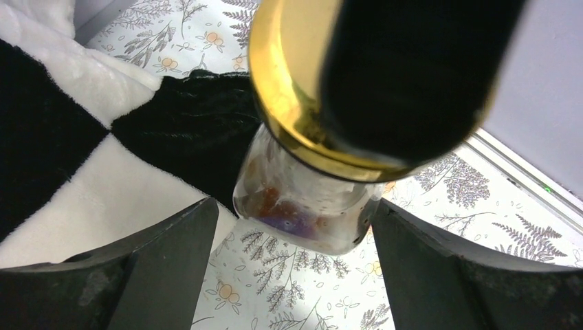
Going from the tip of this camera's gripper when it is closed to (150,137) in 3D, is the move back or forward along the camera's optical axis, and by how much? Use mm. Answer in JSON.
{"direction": "forward", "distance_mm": 75}

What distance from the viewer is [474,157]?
1.047 feet

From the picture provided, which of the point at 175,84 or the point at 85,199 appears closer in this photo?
the point at 85,199

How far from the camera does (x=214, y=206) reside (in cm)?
15.1

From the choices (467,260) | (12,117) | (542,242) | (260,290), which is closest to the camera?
(467,260)

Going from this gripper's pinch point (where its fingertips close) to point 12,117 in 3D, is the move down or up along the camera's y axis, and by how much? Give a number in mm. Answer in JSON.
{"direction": "up", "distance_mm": 42}

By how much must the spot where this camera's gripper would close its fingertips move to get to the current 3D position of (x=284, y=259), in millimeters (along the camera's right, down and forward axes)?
(-8, 68, 134)

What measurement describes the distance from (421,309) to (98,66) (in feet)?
0.733

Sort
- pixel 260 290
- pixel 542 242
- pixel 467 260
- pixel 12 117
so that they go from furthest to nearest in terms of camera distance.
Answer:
1. pixel 542 242
2. pixel 260 290
3. pixel 12 117
4. pixel 467 260

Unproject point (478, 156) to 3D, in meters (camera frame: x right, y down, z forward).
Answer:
(0.203, -0.013, 0.324)

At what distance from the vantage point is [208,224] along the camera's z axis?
0.457ft

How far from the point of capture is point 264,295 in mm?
274

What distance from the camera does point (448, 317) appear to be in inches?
2.94

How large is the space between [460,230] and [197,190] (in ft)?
0.837

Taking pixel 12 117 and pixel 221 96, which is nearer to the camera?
pixel 12 117

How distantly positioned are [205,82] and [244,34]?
92mm

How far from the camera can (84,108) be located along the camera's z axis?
0.564ft

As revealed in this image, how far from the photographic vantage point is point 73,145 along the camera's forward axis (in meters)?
0.155

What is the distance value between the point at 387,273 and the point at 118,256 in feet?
0.325

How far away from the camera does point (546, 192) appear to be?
1.086 feet

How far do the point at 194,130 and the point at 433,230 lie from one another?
214 millimetres

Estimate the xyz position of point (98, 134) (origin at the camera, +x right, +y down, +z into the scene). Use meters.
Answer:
(-0.114, -0.020, 0.172)

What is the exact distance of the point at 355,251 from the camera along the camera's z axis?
287 millimetres

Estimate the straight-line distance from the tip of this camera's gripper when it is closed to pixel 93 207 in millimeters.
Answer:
104

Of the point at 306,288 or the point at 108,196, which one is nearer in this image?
the point at 108,196

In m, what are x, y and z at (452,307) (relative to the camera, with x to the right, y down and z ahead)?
(0.039, 0.034, 0.072)

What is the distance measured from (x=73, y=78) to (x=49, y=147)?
0.168 feet
